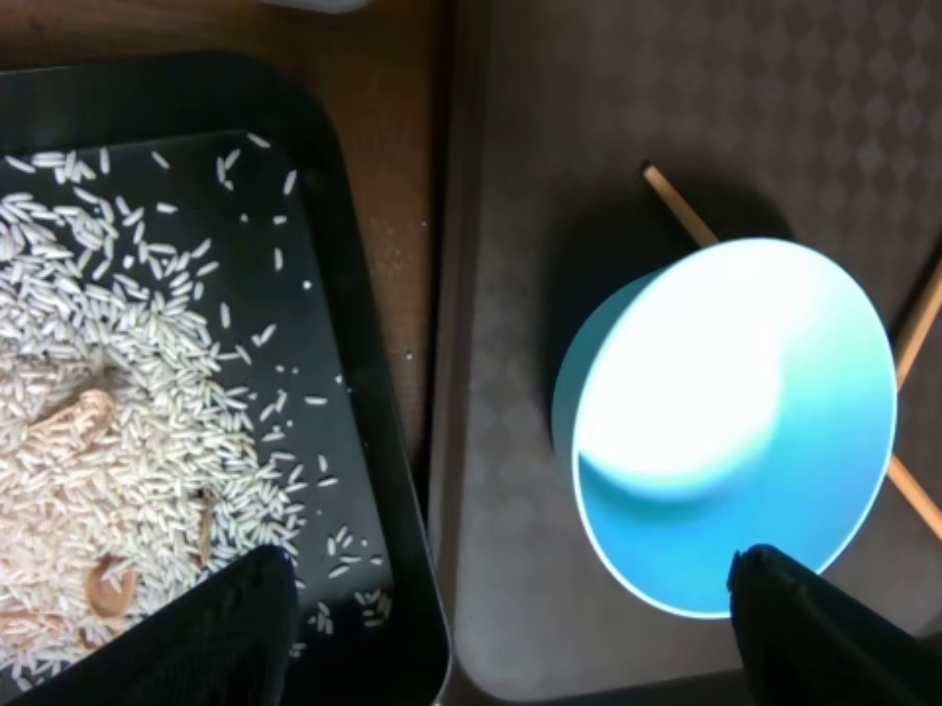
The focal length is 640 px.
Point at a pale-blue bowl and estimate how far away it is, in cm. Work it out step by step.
Pixel: (738, 342)
Edge pixels: (575, 498), (889, 351)
Apparent size = sqrt((889 - 575)^2 + (498 - 351)^2) = 347 px
Real size ≈ 11.6 cm
Depth = focal length * real size / apparent size = 640 * 11.6 / 347 = 21.4 cm
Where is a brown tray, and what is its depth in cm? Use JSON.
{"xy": [813, 110], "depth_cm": 24.3}
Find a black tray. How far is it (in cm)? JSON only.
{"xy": [181, 104], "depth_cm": 16.3}
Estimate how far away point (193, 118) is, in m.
0.171
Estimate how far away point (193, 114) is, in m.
0.169
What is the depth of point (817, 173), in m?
0.248
